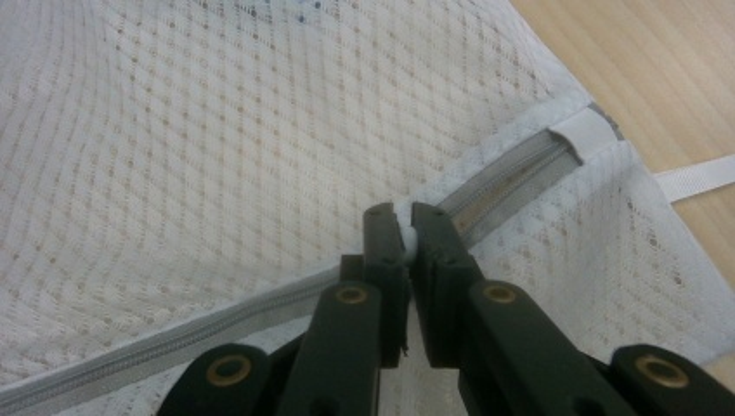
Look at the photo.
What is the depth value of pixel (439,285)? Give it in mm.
73 millimeters
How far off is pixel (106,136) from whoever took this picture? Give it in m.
0.140 meters
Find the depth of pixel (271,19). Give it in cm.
14.5 centimeters
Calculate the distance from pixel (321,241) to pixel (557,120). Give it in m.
0.097 meters
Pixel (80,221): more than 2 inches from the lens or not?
yes
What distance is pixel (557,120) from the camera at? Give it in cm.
13.9 centimeters
